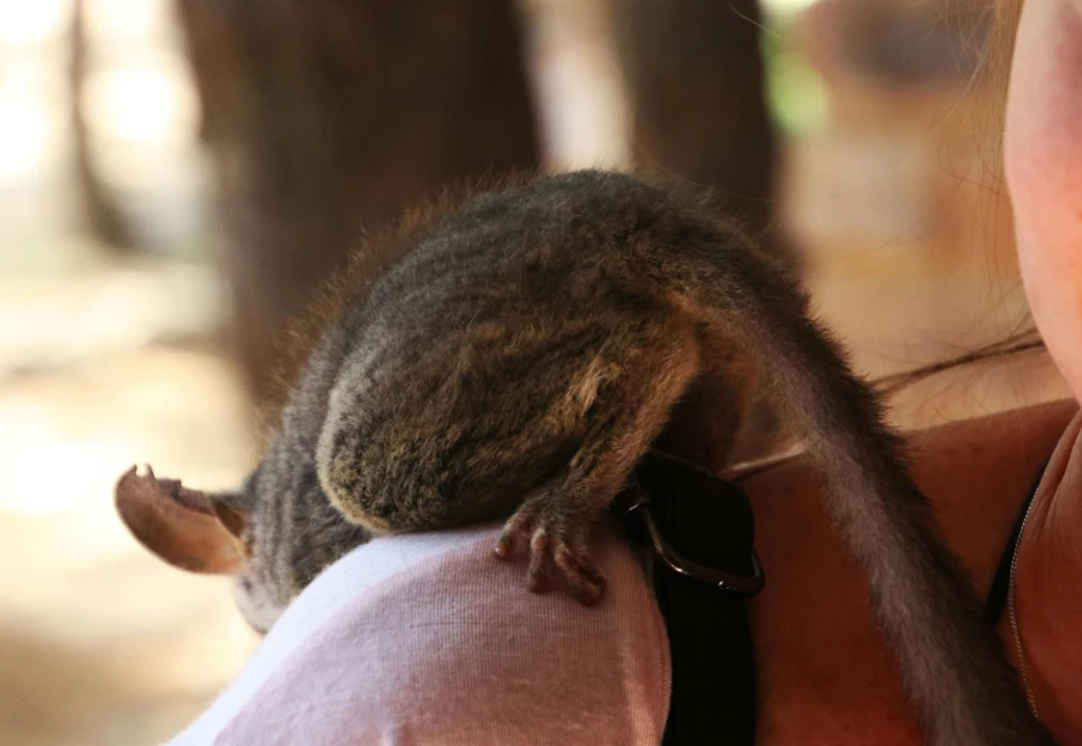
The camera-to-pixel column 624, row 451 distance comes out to 14.8 in.
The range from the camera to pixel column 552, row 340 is 15.0 in.
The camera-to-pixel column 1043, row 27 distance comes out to 11.9 in.
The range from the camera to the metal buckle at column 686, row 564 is 13.5 in.
